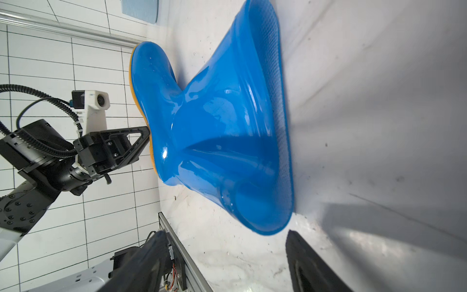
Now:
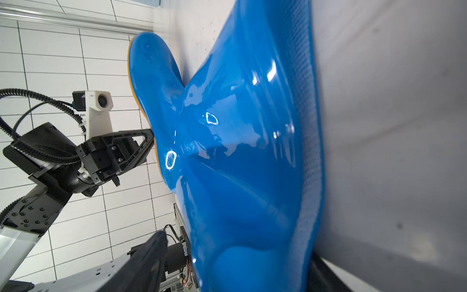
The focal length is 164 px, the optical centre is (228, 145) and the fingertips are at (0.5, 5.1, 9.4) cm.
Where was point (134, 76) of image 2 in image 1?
[135, 79]
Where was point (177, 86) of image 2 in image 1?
[175, 87]
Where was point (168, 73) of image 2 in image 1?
[167, 76]
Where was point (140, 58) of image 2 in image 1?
[142, 63]
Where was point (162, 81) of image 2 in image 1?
[161, 84]
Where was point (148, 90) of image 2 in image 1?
[148, 92]
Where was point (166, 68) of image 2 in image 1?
[165, 73]
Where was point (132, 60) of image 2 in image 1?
[134, 65]
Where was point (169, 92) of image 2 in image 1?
[168, 92]
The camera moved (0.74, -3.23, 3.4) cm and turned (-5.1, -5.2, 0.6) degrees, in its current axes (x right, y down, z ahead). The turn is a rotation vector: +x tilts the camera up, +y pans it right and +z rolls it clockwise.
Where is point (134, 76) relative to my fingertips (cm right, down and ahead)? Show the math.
Match in image 1: (135, 79)
Lens distortion: small
Without the rotation = (135, 79) rotated by (5.1, 5.2, -0.6) degrees = (150, 66)
Parallax in x = 150 − 134 = 16 px
Pixels from centre = 150 − 228 = -78 px
Depth = (focal length × move right − pixels from centre × move ahead) ÷ parallax = (164 × 0.74 − (-78) × 3.4) ÷ 16 = (121.36 − (-265.2)) ÷ 16 = 386.56 ÷ 16 = 24.2 cm
Right of the camera ≈ -13.9 cm
Down from the camera ≈ -9.5 cm
Offset = (right, down, depth) − fingertips = (-13.9, -9.5, 24.2) − (0.5, 5.1, 9.4) = (-14.4, -14.6, 14.8) cm
Would the fingertips close on that exact spot? no
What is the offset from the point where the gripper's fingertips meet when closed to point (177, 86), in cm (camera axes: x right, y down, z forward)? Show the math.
Match in image 1: (175, 87)
Lens distortion: small, but non-square pixels can throw off triangulation
Depth ≈ 24.1 cm
Right of the camera ≈ -7.4 cm
Down from the camera ≈ -8.1 cm
Offset = (right, down, depth) − fingertips = (-7.4, -8.1, 24.1) − (0.5, 5.1, 9.4) = (-7.9, -13.2, 14.7) cm
Would the fingertips close on that exact spot? no
